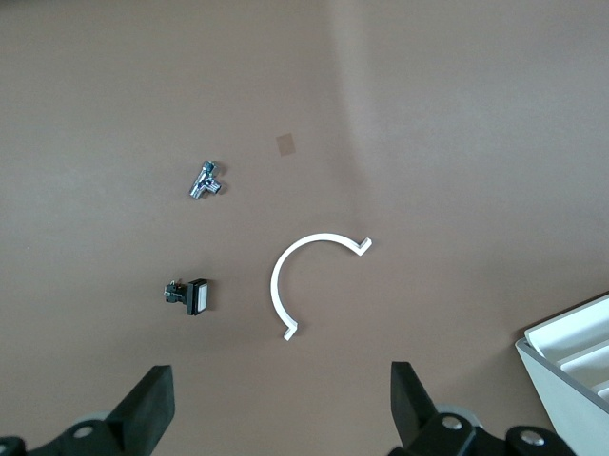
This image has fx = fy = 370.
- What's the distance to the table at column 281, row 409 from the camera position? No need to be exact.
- 0.60 m
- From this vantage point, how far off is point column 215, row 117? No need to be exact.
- 0.56 m
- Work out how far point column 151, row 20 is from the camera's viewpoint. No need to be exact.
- 0.55 m
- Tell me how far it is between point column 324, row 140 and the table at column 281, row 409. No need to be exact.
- 0.43 m
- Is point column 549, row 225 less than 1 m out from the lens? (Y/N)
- Y
